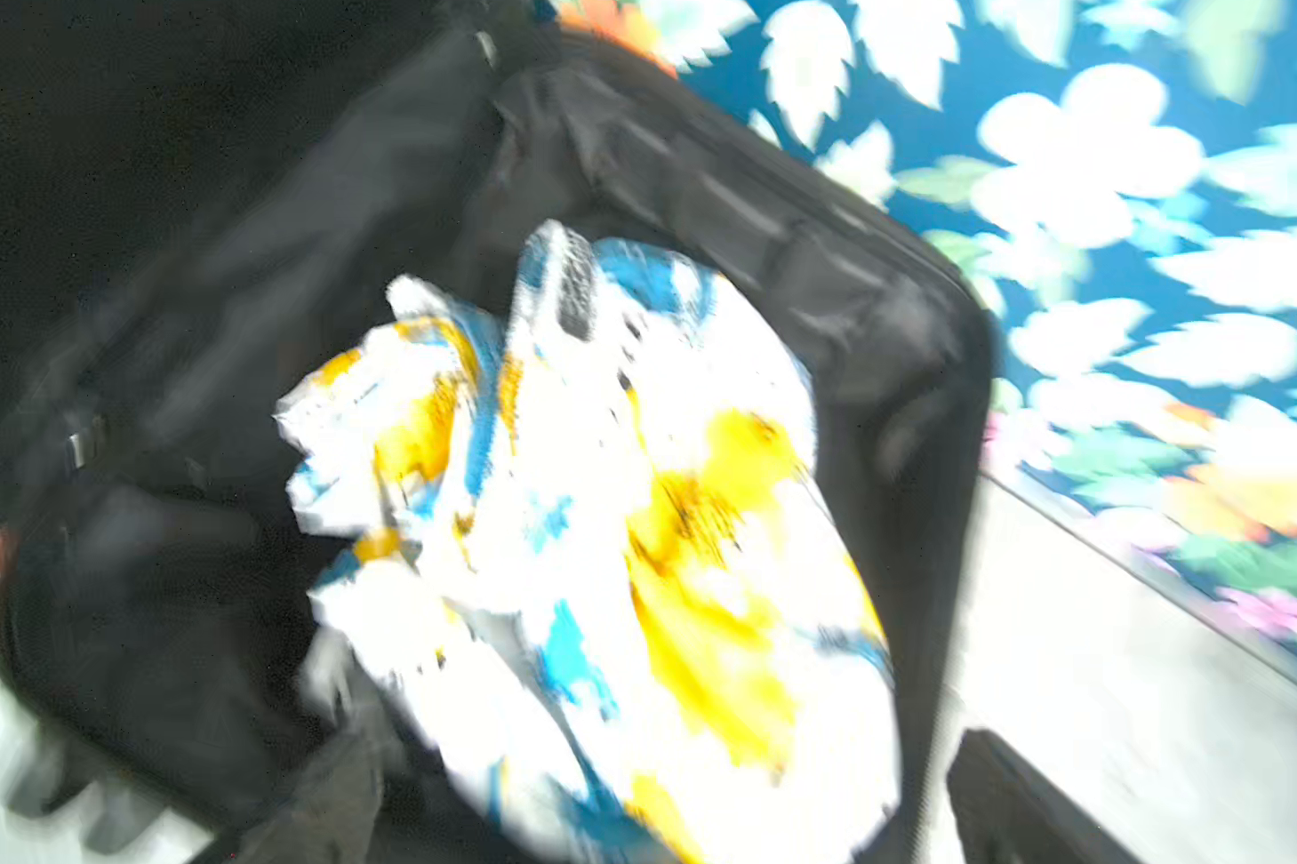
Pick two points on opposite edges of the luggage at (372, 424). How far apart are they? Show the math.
Physical span ≈ 39.6 cm
Endpoints: (8, 423), (982, 427)
Span in the image = √((982 - 8)² + (427 - 423)²) = 974 px
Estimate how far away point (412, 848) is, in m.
0.194
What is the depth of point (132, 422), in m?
0.205
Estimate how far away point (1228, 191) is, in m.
0.280
